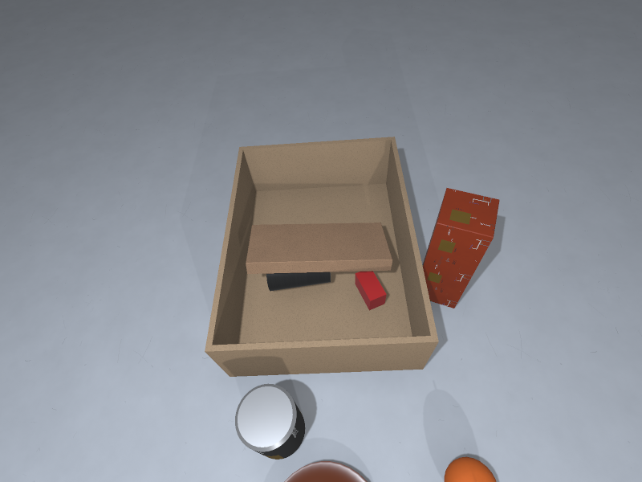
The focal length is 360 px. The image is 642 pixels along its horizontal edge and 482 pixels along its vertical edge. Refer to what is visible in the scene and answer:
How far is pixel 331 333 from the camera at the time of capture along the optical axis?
59.1 centimetres

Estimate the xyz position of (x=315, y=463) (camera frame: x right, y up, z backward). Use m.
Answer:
(-0.007, -0.294, -0.475)

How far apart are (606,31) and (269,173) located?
1131mm

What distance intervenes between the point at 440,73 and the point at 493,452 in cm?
92.6

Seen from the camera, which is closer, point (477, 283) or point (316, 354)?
point (316, 354)

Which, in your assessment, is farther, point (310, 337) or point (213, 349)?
point (310, 337)

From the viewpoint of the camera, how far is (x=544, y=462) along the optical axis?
47.3cm

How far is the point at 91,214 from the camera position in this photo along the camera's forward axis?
0.786 metres

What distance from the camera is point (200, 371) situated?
22.52 inches

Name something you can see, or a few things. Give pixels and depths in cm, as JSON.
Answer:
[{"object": "box", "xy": [318, 248], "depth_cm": 58.8}, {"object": "block", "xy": [370, 289], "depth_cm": 59.2}, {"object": "can", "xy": [270, 422], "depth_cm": 42.2}]

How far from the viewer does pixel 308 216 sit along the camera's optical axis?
73.8 centimetres

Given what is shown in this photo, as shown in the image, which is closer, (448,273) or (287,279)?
(448,273)

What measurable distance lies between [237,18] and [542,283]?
1.298m

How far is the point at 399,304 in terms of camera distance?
2.009 ft

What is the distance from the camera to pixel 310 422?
519 millimetres

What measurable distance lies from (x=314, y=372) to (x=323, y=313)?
9.9 centimetres

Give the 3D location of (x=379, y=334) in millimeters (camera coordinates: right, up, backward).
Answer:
(96, -152, -584)

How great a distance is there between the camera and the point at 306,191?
778mm
